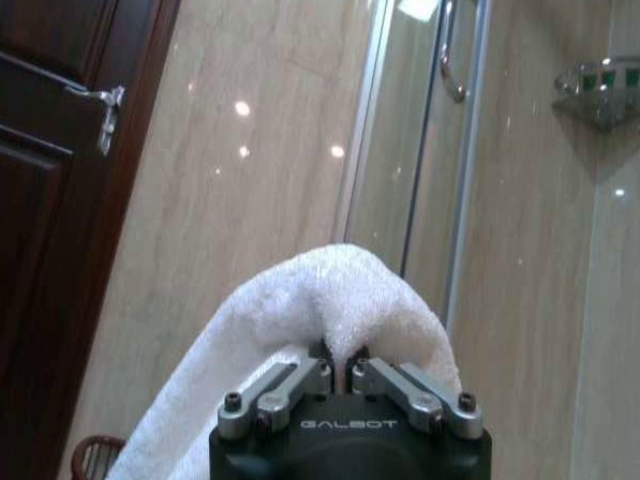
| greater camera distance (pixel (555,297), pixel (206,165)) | Pixel (555,297). |
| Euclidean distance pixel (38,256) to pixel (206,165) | 461 mm. |
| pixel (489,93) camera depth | 1120 mm. |
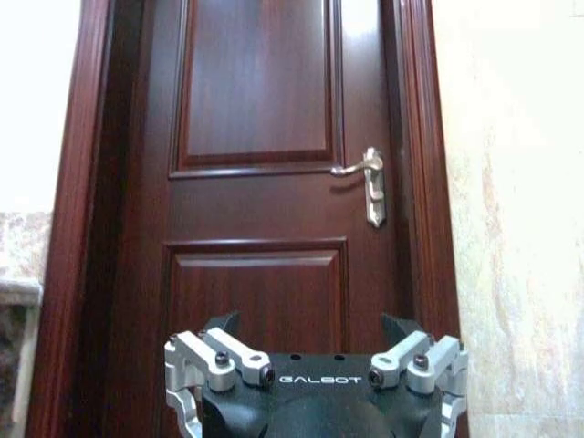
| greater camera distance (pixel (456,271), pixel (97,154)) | Pixel (97,154). |
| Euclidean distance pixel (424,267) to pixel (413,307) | 63 mm. |
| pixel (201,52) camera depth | 821 mm. |
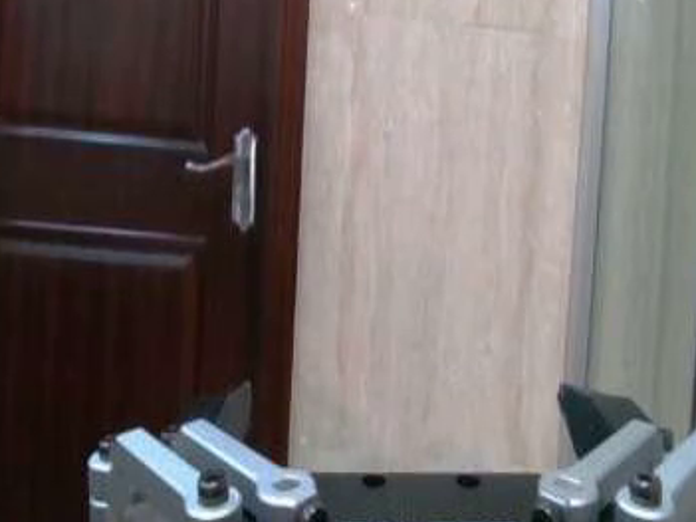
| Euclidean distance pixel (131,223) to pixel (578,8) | 914 mm. |
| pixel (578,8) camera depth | 1155 mm. |
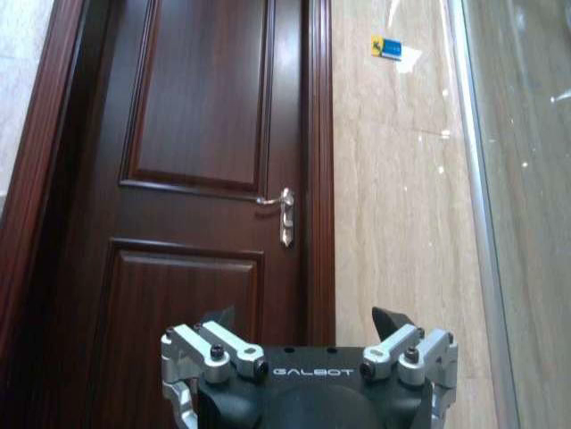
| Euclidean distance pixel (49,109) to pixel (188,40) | 464 mm. |
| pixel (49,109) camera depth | 762 mm. |
